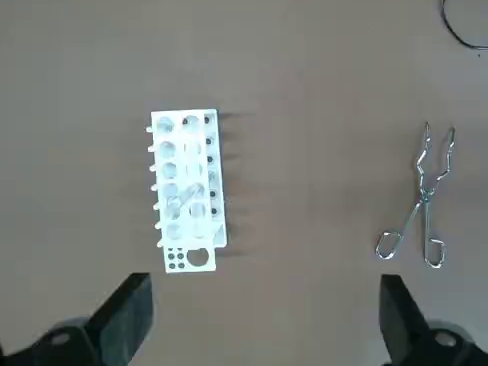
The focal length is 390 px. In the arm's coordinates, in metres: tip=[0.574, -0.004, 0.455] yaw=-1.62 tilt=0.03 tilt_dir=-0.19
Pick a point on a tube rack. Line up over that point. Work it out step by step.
Tube rack: pixel (187, 190)
Where the gripper would land: (288, 157)
Error right in the picture ≈ -0.133 m
Error up in the picture ≈ -0.035 m
Picture right, in the arm's axes = (cos(yaw), sin(yaw)) = (cos(-1.62), sin(-1.62)) = (-0.049, -0.999)
Picture up, in the arm's axes = (-sin(yaw), cos(yaw)) = (0.999, -0.049)
Move = error right × picture right + error up × picture up = -0.133 × (-0.049, -0.999) + (-0.035) × (0.999, -0.049) = (-0.028, 0.135) m
New position = tip + move = (0.574, -0.004) + (-0.028, 0.135) = (0.546, 0.131) m
Length of the move = √((-0.028)² + 0.135²) = 0.138 m
Lined up before the move (within 0.02 m)? 0.138 ≥ 0.02, so no
